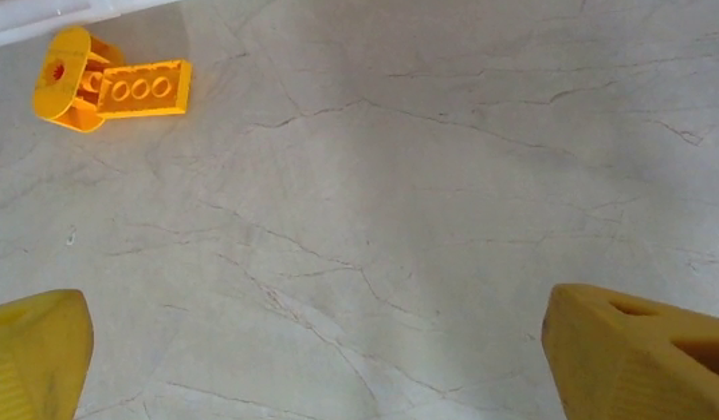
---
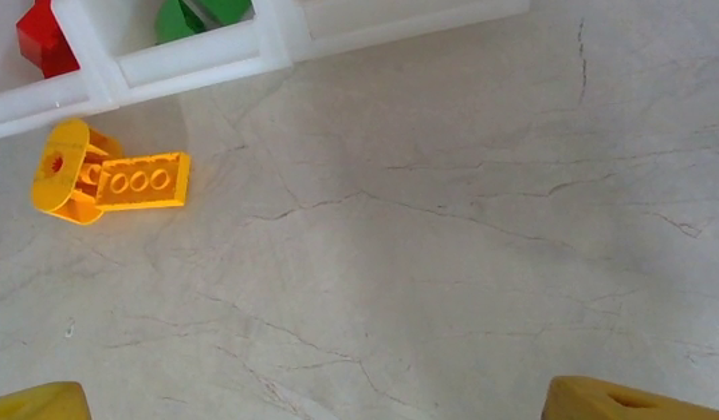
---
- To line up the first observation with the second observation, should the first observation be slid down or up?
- down
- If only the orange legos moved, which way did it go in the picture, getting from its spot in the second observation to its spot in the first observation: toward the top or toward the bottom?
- toward the top
